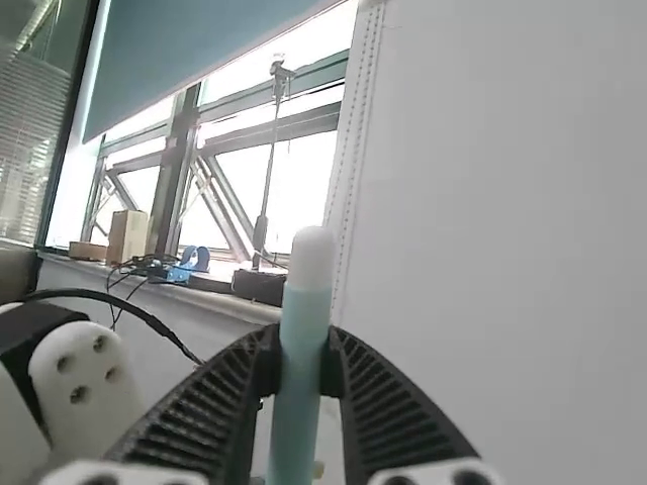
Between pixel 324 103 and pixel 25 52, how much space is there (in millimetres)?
2249

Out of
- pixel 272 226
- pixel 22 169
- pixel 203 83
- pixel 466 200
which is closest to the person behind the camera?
pixel 466 200

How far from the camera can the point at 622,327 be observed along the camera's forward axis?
0.419 meters

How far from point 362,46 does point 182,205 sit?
1.179 metres

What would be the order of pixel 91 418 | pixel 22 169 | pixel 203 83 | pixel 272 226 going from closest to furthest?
pixel 91 418
pixel 272 226
pixel 203 83
pixel 22 169

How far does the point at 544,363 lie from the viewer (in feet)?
1.510

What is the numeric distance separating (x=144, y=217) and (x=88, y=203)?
1273 mm

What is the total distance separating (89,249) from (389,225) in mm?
1476

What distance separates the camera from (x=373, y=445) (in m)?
0.083

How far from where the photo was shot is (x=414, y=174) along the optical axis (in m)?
0.635

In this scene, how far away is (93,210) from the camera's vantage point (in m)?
2.559

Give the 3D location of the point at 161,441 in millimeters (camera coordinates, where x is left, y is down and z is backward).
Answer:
(30, 35, -81)

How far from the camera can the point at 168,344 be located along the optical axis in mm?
1046

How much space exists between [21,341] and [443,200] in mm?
530

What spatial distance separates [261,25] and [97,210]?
187.2cm

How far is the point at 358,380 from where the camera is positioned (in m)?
0.102

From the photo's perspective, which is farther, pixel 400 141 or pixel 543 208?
pixel 400 141

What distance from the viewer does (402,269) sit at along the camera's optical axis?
0.612 meters

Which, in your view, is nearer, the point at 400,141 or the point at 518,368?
the point at 518,368

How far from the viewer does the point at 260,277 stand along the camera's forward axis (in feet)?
2.772

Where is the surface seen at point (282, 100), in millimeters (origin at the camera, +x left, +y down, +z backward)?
(139, -389, -1246)

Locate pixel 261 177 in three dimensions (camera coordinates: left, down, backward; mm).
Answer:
(226, -206, -1430)

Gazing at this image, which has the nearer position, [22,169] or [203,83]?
[203,83]
